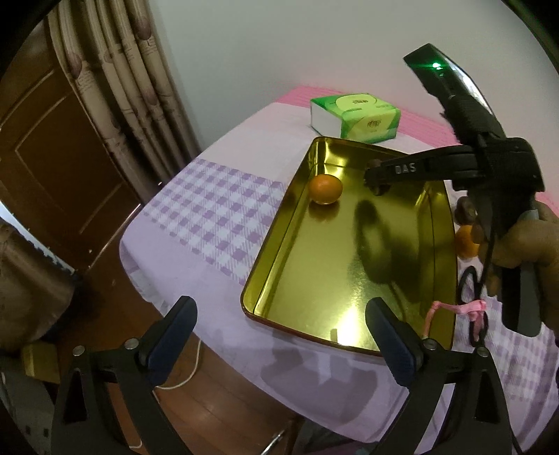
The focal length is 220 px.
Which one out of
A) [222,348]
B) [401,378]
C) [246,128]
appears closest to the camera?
[401,378]

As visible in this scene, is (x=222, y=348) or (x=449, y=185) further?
(x=449, y=185)

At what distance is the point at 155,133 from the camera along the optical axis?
2.637 feet

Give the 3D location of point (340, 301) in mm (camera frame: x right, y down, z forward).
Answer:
(57, 61, 193)

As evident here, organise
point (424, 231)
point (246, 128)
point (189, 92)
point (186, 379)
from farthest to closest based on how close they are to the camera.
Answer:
point (189, 92) → point (186, 379) → point (246, 128) → point (424, 231)

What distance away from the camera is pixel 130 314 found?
74.7 centimetres

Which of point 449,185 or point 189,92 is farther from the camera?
point 189,92

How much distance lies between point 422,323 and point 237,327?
0.185m

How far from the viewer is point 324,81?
0.464 m

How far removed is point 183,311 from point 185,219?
208 millimetres

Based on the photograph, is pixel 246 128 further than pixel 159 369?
Yes

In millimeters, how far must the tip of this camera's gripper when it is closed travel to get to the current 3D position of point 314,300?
78

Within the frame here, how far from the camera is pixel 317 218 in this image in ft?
0.808

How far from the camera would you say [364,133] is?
0.295 meters

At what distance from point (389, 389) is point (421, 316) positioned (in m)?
0.078

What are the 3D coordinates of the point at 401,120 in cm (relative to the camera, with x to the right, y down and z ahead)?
(26.5, -25.4, 36.4)

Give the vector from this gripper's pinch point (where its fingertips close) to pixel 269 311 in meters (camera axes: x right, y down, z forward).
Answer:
(-0.010, 0.035, 0.066)

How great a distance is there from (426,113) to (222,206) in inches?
20.18

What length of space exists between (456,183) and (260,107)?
0.720 meters

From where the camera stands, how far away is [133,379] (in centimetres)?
4.5

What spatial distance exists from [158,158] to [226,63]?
0.568 m

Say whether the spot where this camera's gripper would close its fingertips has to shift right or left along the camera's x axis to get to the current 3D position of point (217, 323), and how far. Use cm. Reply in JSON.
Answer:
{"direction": "left", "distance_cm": 6.3}

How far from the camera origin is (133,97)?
0.599 metres

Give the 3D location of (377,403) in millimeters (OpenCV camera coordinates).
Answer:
(87, 147, 133)

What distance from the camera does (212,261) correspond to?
23.2 centimetres

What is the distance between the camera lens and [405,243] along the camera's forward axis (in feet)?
0.705

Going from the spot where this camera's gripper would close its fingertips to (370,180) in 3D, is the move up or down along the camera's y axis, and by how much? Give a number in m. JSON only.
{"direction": "up", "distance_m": 0.096}
